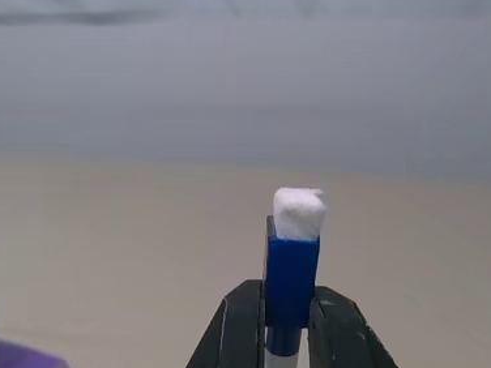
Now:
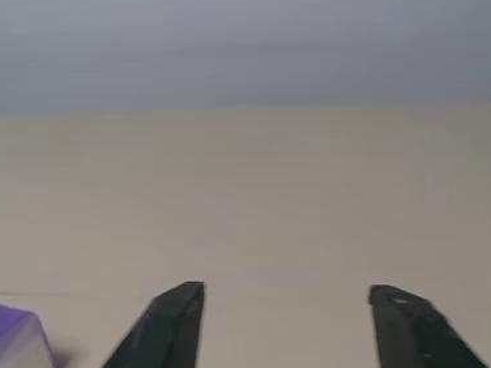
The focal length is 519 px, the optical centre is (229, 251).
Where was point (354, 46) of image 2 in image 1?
[384, 116]
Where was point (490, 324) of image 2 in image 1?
out of view
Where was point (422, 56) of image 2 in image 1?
[450, 131]
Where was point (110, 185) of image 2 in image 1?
[141, 235]
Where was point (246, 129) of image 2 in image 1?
[274, 190]
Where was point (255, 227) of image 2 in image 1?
hidden
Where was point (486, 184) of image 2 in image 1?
out of view
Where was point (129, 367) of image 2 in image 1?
on the gripper
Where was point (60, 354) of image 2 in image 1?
out of view
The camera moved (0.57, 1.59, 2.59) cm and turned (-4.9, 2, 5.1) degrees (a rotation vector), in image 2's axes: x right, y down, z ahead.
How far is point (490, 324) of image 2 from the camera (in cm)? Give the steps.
Same point in image 1: out of view, so can't triangulate
Estimated depth ≈ 41.1 cm
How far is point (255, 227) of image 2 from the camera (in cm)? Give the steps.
Same point in image 1: hidden, so can't triangulate
Estimated depth ≈ 57.5 cm
